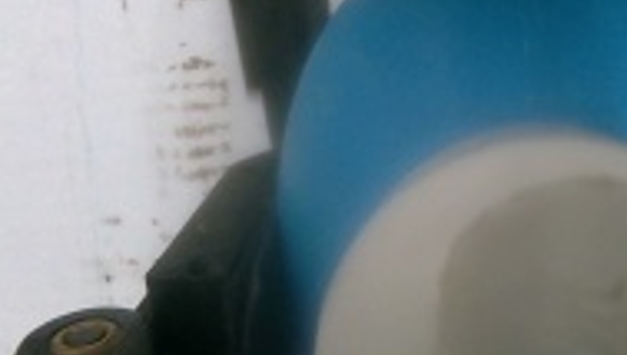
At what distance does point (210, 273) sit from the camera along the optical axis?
0.08m

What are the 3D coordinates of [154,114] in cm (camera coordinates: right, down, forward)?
(-8.0, -3.3, 39.0)

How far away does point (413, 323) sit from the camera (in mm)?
66

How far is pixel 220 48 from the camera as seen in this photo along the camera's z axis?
1.240 feet

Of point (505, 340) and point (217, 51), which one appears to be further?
point (217, 51)

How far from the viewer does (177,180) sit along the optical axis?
392 millimetres

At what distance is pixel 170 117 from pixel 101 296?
105mm

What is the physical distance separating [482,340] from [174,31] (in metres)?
0.34

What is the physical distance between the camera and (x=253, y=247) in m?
0.09

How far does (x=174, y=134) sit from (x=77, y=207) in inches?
2.64

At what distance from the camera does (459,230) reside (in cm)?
6.4

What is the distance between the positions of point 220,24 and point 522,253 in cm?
33.1

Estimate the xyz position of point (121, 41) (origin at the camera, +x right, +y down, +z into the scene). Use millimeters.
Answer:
(-96, -70, 389)

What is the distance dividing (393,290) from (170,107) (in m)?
0.33

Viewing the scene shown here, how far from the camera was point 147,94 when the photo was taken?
39.0 cm

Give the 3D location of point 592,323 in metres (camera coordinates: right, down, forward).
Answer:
(0.025, 0.013, 0.062)

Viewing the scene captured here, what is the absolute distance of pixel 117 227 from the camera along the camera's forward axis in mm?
403

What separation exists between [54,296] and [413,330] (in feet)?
1.26

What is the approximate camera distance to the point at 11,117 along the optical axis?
40.8 cm
